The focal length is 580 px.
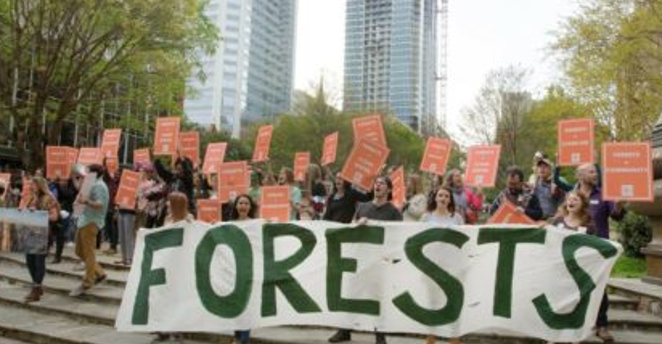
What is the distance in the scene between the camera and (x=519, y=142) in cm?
3510

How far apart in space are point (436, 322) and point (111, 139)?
9089 millimetres

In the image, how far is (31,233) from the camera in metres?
8.35

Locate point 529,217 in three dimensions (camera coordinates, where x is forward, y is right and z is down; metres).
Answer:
(7.64, 2.65, 0.61)

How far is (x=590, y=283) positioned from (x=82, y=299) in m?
7.04

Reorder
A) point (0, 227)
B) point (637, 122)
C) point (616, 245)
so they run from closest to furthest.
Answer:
1. point (616, 245)
2. point (0, 227)
3. point (637, 122)

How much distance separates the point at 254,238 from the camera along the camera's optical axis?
668 cm

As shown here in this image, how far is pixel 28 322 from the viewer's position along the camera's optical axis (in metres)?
7.77

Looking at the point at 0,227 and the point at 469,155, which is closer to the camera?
the point at 469,155

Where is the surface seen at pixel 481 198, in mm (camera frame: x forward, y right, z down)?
(10789, 2831, 496)

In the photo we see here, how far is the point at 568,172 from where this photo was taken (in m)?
37.5

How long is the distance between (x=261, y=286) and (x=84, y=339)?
2.24 meters

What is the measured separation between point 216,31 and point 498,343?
74.2 feet

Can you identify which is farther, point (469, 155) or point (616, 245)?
point (469, 155)

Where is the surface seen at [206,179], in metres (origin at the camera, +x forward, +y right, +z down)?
(14.06, -3.02, 0.17)

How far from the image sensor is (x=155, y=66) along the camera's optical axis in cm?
2510

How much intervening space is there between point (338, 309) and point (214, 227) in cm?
174

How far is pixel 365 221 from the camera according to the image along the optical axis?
642 cm

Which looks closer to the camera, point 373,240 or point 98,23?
point 373,240

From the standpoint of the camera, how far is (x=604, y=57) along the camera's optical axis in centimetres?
1810

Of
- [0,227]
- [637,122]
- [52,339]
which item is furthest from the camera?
[637,122]

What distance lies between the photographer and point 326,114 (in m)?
43.1

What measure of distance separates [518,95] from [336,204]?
2993cm
